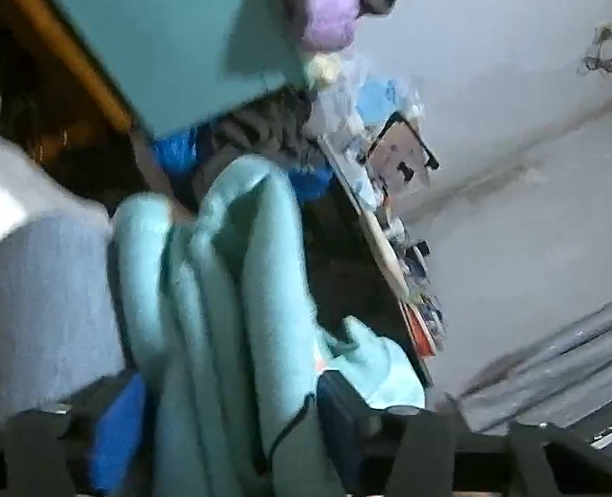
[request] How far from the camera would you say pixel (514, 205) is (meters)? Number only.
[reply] 2.19
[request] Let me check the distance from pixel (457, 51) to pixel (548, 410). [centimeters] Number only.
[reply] 115
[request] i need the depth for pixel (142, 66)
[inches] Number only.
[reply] 34
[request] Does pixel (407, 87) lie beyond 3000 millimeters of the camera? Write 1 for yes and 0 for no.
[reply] 0
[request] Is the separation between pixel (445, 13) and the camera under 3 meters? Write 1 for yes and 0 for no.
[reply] 1
